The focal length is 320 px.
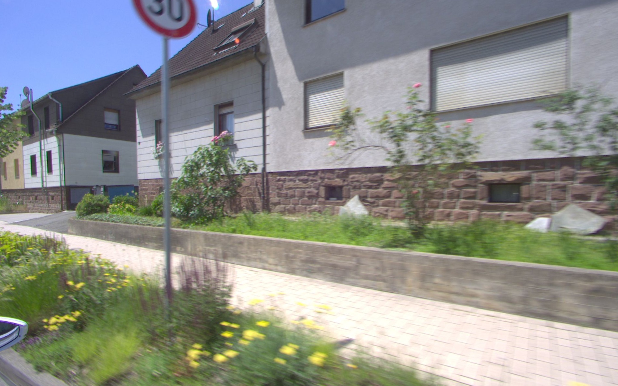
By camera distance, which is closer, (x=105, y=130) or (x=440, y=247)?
(x=440, y=247)

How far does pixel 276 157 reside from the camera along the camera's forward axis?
938cm

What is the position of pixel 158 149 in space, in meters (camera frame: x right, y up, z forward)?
(-6.12, 1.70, 13.00)

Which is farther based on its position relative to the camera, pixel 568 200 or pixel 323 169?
pixel 323 169

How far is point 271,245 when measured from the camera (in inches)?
230

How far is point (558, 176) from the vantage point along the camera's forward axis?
5.49 m

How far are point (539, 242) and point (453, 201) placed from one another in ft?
9.00

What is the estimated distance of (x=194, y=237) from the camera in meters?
7.29

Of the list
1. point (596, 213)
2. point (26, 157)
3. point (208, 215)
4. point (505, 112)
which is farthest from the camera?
point (26, 157)

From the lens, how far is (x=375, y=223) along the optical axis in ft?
19.9

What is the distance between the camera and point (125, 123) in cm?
2275

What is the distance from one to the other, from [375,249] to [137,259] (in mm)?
5424

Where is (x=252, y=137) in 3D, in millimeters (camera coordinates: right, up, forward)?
(-1761, 1669, 10011)

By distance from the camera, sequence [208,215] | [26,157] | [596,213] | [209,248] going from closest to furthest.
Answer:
[596,213]
[209,248]
[208,215]
[26,157]

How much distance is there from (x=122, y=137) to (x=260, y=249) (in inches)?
833

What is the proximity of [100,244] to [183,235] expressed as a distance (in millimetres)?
3604

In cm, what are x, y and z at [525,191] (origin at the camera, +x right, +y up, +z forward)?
(391, 2, 575)

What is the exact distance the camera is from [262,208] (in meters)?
9.58

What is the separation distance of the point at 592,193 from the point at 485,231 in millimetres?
2178

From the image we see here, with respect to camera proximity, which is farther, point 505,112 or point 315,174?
point 315,174

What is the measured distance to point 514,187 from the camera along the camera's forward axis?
20.1 feet

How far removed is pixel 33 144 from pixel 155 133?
1771 centimetres

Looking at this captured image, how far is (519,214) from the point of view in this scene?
5813 mm
